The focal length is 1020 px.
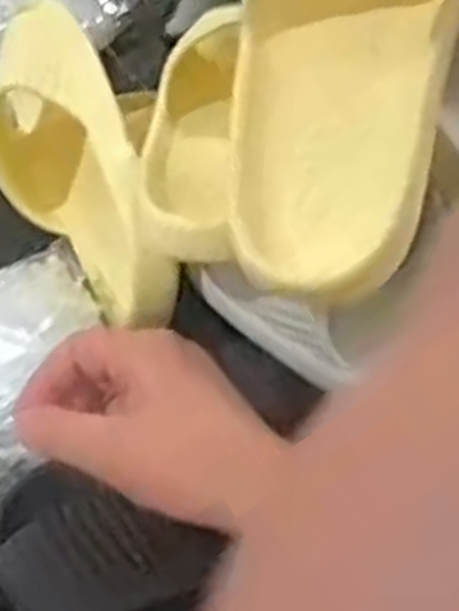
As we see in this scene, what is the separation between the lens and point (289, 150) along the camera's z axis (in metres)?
0.44

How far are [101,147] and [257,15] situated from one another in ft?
0.46

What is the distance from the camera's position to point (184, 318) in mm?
555

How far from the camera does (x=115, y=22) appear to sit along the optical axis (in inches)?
29.50

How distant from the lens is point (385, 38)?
441 millimetres

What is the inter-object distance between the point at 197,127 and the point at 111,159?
0.169 ft

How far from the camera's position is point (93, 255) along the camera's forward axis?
23.62 inches

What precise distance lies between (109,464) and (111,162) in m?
0.19

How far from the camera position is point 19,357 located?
517 millimetres

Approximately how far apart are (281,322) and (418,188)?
110 millimetres

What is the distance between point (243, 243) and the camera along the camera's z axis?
438 millimetres

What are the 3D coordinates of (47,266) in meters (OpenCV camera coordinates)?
(-0.099, -0.022, 0.563)

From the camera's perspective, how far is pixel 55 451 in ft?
1.41

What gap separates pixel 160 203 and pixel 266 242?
69mm

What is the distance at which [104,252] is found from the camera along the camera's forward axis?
59.5cm

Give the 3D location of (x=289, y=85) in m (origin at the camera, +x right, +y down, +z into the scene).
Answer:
(0.027, -0.098, 0.446)

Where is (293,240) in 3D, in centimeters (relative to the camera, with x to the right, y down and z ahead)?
(2.8, -2.8, 43.8)

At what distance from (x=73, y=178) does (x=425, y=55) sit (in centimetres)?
28.4
